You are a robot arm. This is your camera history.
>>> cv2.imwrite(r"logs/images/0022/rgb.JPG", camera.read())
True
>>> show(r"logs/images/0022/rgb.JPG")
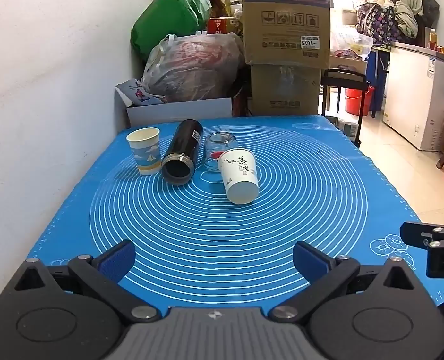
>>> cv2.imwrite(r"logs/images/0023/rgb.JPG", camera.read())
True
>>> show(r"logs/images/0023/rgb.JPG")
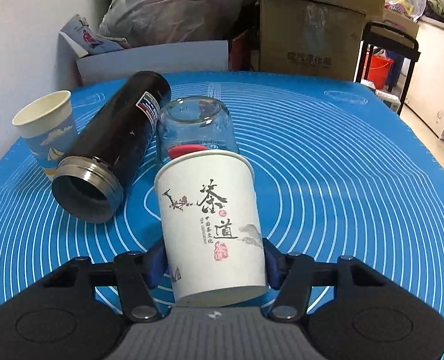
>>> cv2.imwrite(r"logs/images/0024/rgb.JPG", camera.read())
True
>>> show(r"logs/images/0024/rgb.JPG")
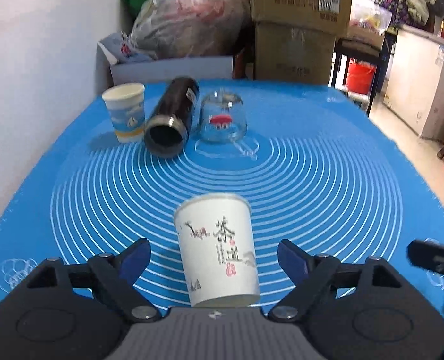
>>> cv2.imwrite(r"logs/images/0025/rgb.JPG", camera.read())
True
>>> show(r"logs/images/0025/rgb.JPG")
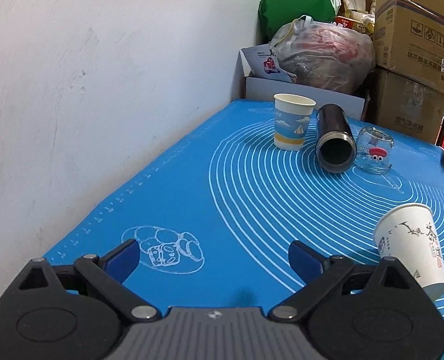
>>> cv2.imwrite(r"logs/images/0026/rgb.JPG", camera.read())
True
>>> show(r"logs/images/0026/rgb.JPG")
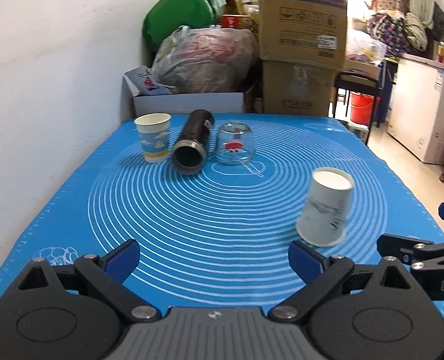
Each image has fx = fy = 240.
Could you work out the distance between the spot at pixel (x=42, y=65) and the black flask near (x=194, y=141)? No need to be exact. 35 cm
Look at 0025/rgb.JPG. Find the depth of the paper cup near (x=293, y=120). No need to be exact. 37 cm
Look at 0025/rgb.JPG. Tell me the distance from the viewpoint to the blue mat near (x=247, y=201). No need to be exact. 28 cm
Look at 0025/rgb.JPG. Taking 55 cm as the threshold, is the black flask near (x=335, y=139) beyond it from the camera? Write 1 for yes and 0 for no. 0
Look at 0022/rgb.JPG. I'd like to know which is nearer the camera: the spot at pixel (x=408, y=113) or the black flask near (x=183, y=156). The black flask near (x=183, y=156)
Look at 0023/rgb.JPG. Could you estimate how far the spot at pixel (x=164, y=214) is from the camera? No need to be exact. 13 cm
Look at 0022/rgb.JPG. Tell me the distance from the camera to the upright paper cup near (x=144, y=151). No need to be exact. 47 cm
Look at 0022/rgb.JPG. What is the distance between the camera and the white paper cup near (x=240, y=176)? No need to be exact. 38 cm
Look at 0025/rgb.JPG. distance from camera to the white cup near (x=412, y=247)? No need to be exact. 14 cm
